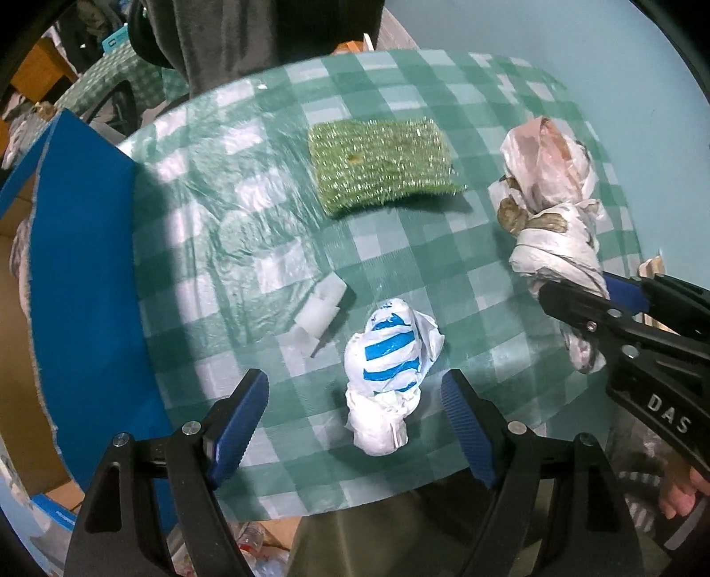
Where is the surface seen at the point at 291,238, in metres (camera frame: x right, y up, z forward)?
(-0.043, 0.042, 0.181)

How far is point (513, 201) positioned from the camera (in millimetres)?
130

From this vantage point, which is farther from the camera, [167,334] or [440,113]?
[440,113]

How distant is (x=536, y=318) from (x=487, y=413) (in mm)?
155

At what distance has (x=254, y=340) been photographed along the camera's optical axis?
17.7 centimetres

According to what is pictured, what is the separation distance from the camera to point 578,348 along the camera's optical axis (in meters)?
0.099

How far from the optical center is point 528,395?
185mm

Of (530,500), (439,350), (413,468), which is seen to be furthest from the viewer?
(413,468)

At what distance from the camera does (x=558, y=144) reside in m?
0.102

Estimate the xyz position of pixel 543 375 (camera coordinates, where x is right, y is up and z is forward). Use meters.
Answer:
(0.163, -0.065, 0.187)

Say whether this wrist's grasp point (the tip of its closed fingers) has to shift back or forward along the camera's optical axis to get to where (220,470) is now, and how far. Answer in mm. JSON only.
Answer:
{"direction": "back", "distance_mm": 70}

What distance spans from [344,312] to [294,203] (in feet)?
0.280

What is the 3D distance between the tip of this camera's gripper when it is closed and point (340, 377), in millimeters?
52

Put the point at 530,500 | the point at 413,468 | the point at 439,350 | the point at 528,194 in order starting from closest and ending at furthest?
the point at 530,500
the point at 528,194
the point at 439,350
the point at 413,468

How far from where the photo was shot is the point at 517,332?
0.614 feet

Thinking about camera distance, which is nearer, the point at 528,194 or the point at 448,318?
the point at 528,194

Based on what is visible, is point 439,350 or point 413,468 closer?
point 439,350

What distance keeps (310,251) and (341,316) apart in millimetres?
48

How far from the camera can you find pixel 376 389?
0.135m

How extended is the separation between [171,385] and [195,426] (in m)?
0.141

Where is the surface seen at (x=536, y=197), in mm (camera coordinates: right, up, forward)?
(99, 56, 117)

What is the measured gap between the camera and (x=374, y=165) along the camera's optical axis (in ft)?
0.564

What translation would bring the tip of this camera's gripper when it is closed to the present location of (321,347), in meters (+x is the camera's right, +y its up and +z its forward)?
(-0.021, 0.003, 0.049)

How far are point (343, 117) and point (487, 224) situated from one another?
0.145 m

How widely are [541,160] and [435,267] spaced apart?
104 millimetres

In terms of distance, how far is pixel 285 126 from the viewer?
18.5 cm

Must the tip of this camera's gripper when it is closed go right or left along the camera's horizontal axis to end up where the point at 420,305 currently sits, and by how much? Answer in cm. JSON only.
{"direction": "right", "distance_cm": 4.6}
